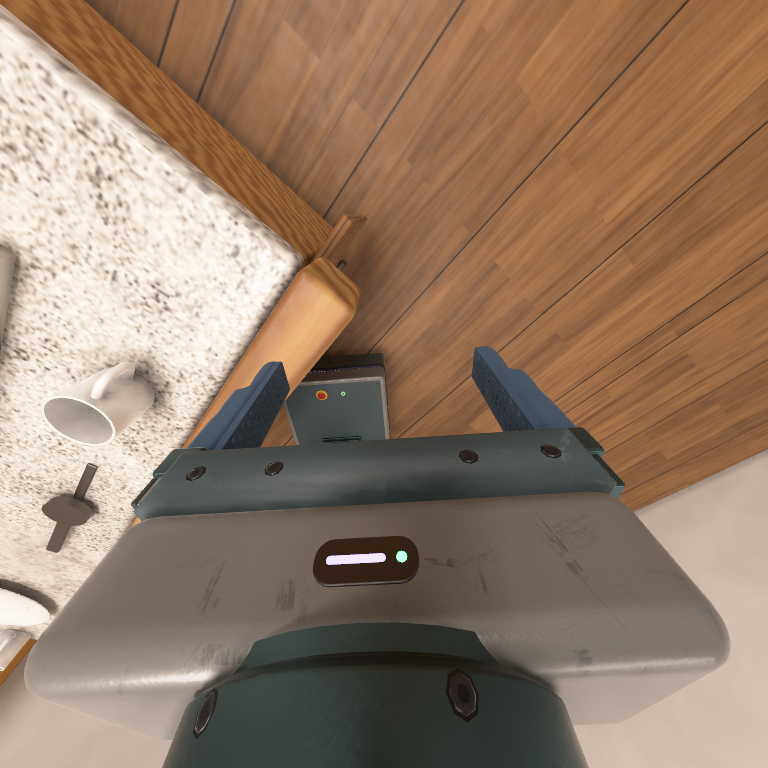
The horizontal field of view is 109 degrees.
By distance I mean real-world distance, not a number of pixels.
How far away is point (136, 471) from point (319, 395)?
683mm

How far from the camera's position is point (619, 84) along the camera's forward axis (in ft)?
2.829

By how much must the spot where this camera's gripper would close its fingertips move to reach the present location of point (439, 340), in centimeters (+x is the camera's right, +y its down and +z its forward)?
(26.7, -19.8, 113.9)

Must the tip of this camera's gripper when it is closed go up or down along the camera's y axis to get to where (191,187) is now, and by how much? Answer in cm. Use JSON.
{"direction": "up", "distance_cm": 18.6}

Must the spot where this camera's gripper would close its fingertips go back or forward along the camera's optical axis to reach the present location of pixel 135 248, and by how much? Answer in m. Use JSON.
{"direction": "forward", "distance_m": 0.134}

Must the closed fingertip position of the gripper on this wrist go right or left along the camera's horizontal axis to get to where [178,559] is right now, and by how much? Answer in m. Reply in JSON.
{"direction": "left", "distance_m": 0.036}

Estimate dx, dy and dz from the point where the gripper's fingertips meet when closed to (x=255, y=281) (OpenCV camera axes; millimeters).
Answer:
(-146, -110, 154)

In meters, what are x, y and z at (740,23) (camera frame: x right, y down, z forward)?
(1.040, -1.052, 0.800)

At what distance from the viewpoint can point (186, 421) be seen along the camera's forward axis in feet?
1.386

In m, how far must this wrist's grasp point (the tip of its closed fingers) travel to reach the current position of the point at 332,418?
1.080

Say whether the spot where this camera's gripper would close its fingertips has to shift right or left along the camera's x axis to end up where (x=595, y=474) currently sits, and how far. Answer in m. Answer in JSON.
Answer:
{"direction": "right", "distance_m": 0.051}

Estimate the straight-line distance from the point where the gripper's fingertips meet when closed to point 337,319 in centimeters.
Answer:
19.0

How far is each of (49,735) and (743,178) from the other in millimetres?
4531

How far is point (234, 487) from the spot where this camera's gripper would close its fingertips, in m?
0.108

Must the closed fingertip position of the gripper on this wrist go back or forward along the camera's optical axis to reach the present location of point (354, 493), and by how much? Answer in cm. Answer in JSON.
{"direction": "back", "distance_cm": 10.0}

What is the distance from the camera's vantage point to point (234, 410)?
0.387 feet

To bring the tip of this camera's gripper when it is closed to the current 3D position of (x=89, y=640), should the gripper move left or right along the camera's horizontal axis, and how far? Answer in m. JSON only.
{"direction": "left", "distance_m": 0.043}

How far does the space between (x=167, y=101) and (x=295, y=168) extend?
40.4 centimetres

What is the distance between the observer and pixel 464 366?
4.519 feet

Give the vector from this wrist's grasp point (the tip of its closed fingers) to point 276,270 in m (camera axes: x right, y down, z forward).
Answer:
(-0.119, -0.120, 0.148)
